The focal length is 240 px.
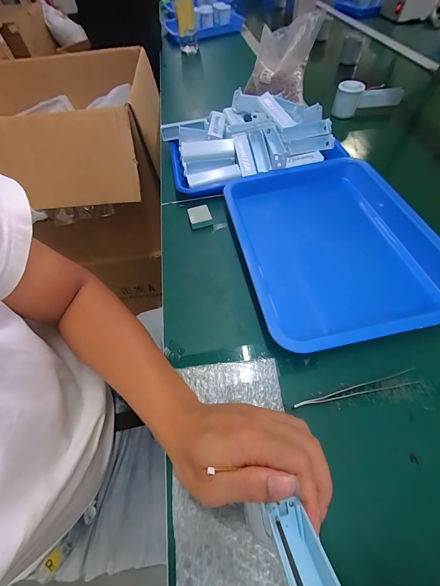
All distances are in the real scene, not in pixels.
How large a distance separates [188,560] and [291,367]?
0.20 m

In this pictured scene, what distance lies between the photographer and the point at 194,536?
0.698ft

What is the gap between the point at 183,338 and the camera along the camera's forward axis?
1.046ft

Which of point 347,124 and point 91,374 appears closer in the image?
point 91,374

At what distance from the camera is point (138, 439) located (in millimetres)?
390

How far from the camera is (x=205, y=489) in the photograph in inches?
6.94

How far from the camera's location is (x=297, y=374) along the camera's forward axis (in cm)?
28.2

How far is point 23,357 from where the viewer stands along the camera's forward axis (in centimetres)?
22.2

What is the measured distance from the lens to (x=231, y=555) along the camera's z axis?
20.4 cm

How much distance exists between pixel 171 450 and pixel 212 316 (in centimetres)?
16.5

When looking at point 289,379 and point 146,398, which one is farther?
point 289,379

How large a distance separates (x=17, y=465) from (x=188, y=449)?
5.88 inches

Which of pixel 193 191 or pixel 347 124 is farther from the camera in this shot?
pixel 347 124

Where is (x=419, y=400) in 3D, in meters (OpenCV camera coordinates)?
(0.213, 0.115, 0.260)

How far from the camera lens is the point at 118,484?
353mm

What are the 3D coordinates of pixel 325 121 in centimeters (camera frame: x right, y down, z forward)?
(20.3, -33.1, 46.8)

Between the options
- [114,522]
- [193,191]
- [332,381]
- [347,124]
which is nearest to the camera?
[332,381]

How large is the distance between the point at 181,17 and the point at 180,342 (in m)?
1.25

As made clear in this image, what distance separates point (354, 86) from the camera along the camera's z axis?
1.844 feet

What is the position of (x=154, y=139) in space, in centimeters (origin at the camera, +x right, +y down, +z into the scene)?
(-16.9, -39.5, 62.3)

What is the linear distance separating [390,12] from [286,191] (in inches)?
57.55

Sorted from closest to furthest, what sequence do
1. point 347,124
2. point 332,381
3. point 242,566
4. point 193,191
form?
point 242,566, point 332,381, point 193,191, point 347,124

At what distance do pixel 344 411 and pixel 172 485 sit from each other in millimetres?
190
